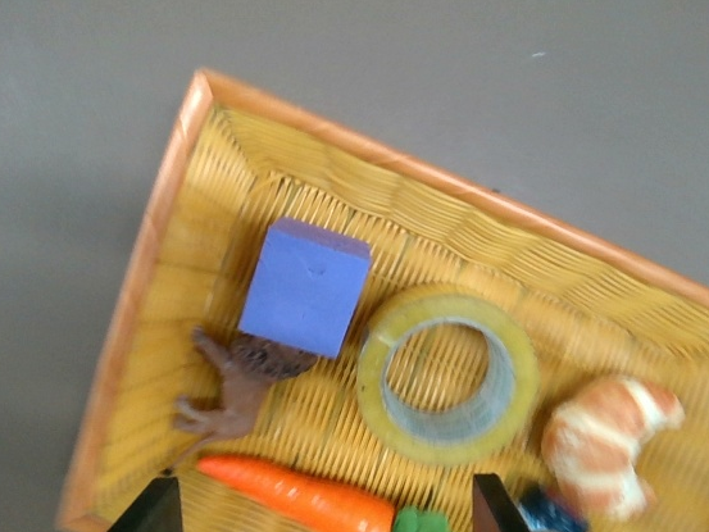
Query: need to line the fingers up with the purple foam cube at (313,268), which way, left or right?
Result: left
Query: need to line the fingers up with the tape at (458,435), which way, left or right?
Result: right
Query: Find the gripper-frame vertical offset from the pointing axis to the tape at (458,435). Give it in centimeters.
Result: down by 4.3 cm
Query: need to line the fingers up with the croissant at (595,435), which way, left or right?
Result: right
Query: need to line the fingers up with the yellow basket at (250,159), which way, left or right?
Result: left
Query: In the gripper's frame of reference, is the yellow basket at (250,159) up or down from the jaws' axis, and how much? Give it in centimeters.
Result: up by 13.0 cm
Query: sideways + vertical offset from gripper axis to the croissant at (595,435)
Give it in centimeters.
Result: right by 16.1 cm / down by 4.2 cm
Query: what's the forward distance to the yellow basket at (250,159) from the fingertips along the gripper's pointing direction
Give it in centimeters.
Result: ~15.4 cm
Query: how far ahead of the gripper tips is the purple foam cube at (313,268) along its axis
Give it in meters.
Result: ~0.120 m
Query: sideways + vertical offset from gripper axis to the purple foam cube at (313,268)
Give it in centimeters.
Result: left by 1.4 cm / up by 6.5 cm
